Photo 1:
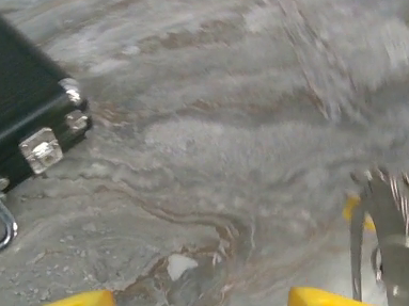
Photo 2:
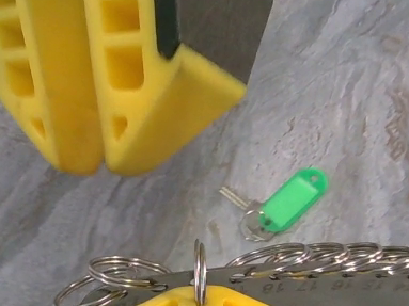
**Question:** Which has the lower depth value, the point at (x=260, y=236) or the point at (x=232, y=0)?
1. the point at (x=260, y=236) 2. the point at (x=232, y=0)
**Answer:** 2

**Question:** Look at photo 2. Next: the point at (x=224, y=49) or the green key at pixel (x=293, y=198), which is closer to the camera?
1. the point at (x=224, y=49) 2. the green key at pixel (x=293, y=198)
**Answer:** 1

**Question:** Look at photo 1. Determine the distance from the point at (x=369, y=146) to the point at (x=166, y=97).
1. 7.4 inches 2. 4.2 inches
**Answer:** 1

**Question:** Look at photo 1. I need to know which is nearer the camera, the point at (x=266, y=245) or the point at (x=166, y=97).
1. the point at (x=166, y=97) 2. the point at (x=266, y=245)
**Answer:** 2

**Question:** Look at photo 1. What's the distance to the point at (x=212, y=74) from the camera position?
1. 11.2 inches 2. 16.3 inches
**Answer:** 2

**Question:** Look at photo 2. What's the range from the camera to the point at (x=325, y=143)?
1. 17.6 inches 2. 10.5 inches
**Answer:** 2

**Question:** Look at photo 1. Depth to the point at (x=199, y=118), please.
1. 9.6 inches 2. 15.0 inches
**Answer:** 2

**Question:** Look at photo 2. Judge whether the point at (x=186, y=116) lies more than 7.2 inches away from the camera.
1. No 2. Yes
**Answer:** 1

